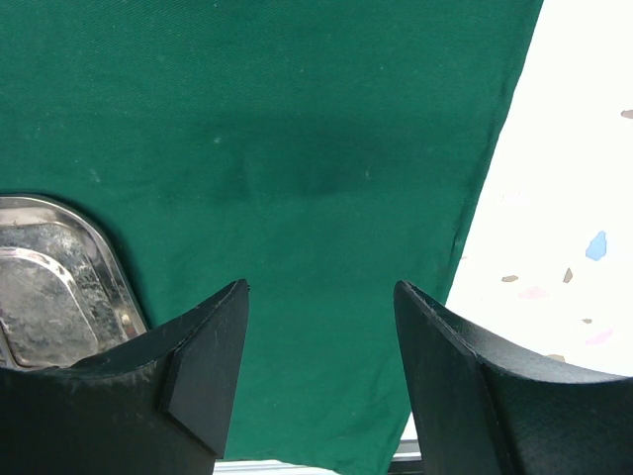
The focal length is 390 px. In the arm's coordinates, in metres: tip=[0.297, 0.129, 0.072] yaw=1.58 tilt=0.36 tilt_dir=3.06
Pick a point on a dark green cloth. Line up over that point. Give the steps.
Dark green cloth: at (298, 147)
Where the gripper would land: (318, 219)
Offset right in the picture ≈ -0.009 m
Offset up in the picture ≈ 0.039 m
Picture right, in the arm's axes = (cos(yaw), sin(yaw)) = (cos(1.58), sin(1.58)) = (-0.009, 1.000)
Picture up, in the arm's axes = (-sin(yaw), cos(yaw)) = (-1.000, -0.009)
Move = offset right * picture right + offset up * picture up = -0.009 * (-0.009, 1.000) + 0.039 * (-1.000, -0.009) = (-0.039, -0.009) m
Target = tip + move = (0.297, 0.129) + (-0.039, -0.009) = (0.258, 0.120) m
Distance to move = sqrt((-0.039)^2 + (-0.009)^2) = 0.040 m
Lined up to begin with (within 0.02 m)? 0.040 >= 0.02, so no
